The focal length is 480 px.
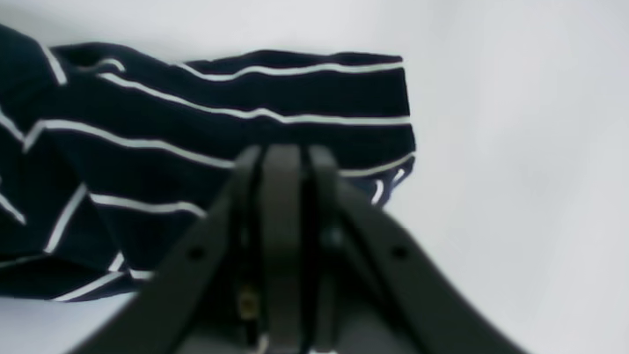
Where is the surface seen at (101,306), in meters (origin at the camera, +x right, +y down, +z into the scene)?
(-0.096, 0.059, 0.211)

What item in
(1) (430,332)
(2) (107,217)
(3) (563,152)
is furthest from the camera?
(3) (563,152)

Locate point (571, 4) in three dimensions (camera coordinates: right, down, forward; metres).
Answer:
(0.159, -0.106, 0.310)

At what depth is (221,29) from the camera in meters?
0.278

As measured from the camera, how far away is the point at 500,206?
0.266m

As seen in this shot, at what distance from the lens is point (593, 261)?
26.1 cm

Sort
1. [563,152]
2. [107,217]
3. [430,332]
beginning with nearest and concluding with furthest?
[430,332], [107,217], [563,152]

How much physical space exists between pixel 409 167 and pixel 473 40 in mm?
96

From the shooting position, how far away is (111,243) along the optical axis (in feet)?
0.661

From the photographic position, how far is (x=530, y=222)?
26.5cm

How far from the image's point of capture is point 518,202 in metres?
0.267

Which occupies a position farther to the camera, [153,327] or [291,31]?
[291,31]

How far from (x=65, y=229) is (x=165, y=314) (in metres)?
0.157

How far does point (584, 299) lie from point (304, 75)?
0.617ft

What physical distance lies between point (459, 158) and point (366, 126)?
0.205 feet

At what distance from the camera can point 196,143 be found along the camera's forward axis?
0.223 meters

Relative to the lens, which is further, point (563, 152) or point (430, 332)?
point (563, 152)

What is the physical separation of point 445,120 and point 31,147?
210 millimetres

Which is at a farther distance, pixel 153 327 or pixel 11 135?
pixel 11 135

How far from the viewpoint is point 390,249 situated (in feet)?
0.277

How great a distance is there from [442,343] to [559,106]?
0.265 metres

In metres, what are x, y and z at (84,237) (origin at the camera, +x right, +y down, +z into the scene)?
(-0.098, 0.026, 0.201)

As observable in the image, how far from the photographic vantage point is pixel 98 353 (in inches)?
2.36
